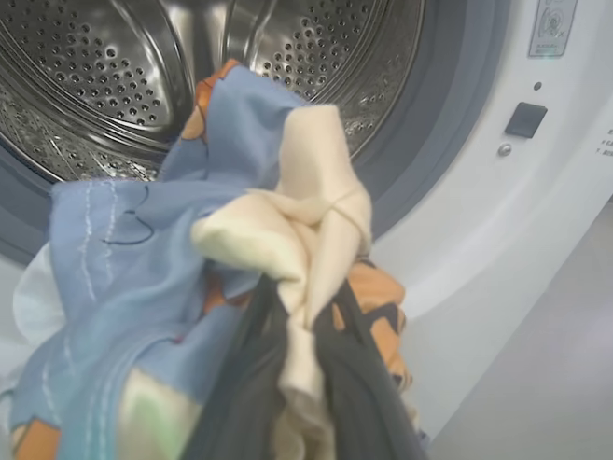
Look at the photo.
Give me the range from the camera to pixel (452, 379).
0.442m.
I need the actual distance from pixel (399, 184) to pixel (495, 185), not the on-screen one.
~0.072m
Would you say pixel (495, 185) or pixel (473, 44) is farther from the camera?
The farther one is pixel (495, 185).
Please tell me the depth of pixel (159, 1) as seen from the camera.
I'd estimate 0.477m.
